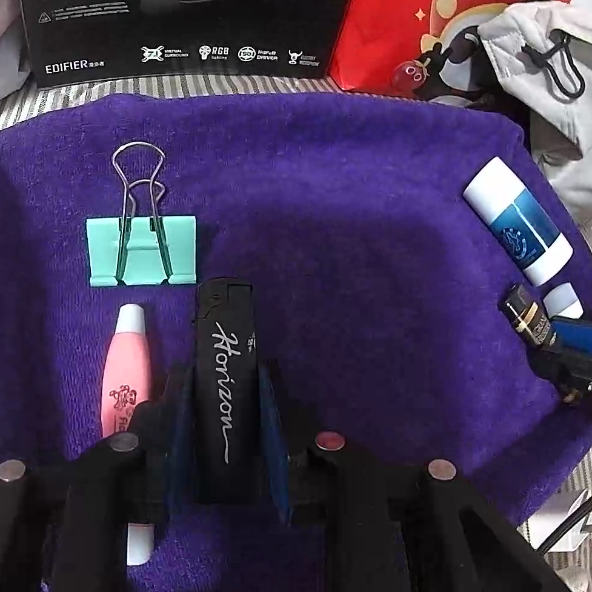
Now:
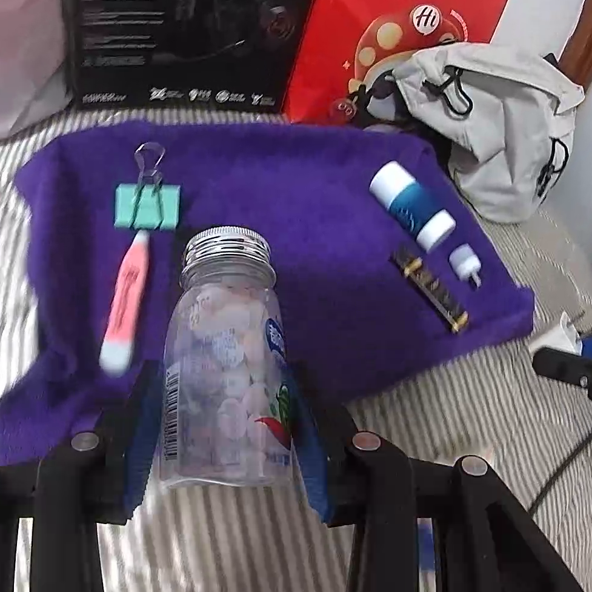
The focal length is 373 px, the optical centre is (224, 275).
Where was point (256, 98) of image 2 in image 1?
[294, 56]
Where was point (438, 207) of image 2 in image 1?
[556, 227]
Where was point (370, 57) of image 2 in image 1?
[450, 7]
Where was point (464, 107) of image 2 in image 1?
[573, 87]
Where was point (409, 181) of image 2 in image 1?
[520, 188]
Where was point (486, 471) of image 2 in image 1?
on the gripper
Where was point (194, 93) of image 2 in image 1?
[206, 51]
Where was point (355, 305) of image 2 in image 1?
[465, 389]
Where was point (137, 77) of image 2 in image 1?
[120, 32]
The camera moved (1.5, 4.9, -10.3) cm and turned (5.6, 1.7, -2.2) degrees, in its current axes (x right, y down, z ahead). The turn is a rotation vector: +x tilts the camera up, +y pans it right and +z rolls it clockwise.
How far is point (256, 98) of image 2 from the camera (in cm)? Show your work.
In image 1: (294, 56)
Lens distortion: too large to triangulate
Depth by eye ≈ 34.9 cm
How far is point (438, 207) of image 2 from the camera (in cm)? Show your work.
In image 1: (556, 227)
Lens distortion: too large to triangulate
Depth by eye ≈ 26.4 cm
